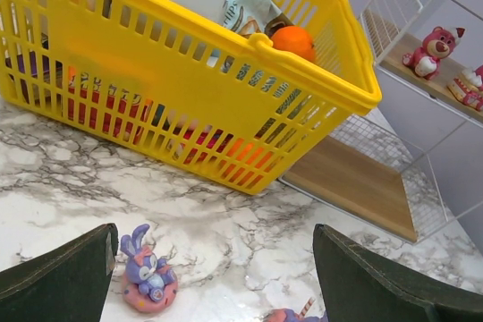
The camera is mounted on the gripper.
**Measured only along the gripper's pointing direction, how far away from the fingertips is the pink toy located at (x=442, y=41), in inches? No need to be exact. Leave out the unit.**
13

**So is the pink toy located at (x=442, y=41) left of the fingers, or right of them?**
right

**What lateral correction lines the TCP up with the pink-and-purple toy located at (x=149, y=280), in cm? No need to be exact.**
8 left

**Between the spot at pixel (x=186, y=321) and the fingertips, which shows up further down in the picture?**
the spot at pixel (x=186, y=321)

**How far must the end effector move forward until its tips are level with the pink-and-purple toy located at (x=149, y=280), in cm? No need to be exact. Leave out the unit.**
8

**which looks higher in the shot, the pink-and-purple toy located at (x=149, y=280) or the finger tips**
the finger tips

